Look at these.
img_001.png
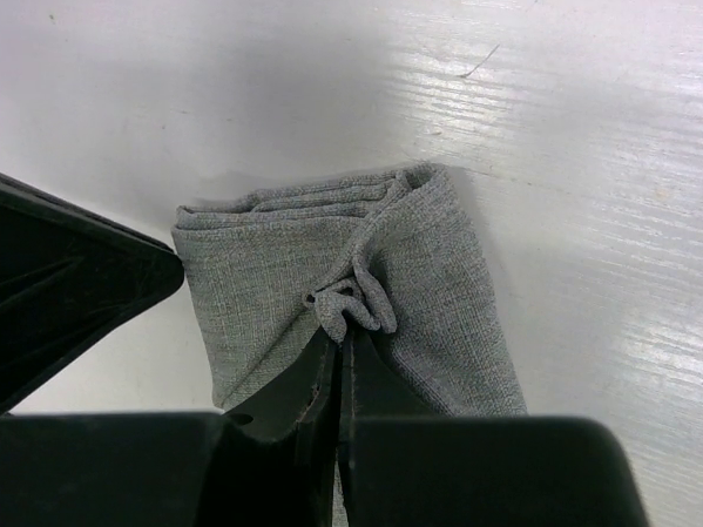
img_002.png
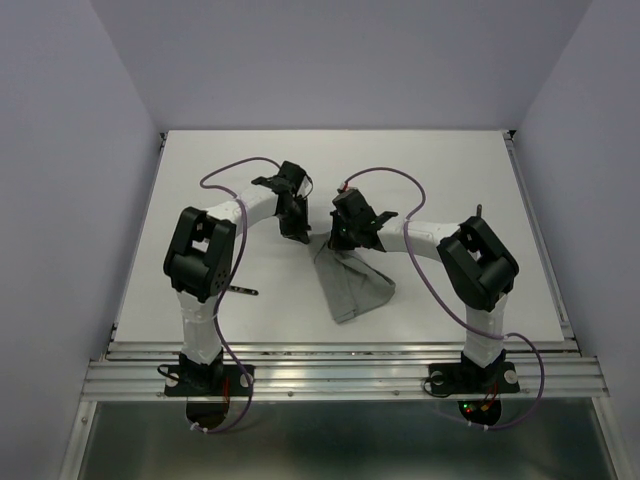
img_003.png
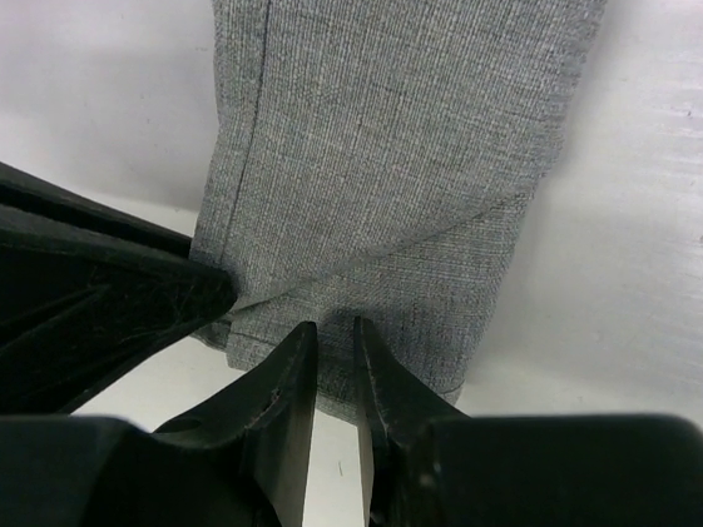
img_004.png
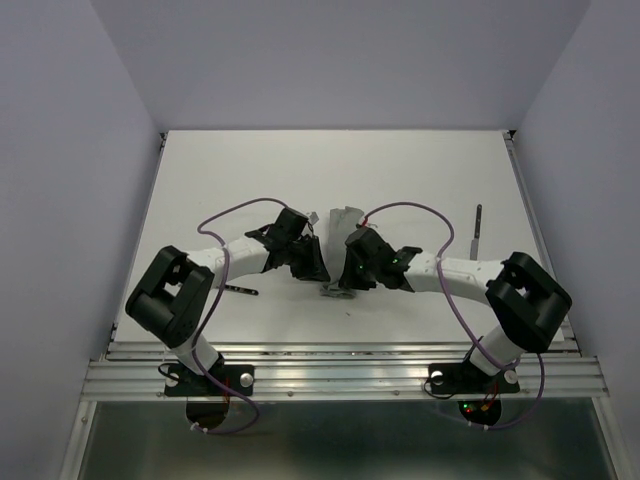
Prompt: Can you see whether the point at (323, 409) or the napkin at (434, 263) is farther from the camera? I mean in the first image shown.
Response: the napkin at (434, 263)

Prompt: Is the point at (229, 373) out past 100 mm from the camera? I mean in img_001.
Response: yes

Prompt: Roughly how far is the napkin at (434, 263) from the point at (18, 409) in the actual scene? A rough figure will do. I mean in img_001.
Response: 246 mm

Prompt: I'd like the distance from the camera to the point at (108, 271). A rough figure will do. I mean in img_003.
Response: 122 mm

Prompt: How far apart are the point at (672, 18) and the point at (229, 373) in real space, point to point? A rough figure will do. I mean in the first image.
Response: 162 mm

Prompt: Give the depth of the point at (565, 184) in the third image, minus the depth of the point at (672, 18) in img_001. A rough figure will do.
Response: 27 mm

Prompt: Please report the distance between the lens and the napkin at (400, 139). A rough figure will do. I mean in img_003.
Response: 124 mm

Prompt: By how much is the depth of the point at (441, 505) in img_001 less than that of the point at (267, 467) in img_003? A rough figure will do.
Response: 36 mm

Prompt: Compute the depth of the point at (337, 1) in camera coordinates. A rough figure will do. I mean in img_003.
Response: 119 mm

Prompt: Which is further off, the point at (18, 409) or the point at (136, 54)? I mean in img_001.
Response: the point at (18, 409)

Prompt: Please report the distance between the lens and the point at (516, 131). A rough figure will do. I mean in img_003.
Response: 117 mm

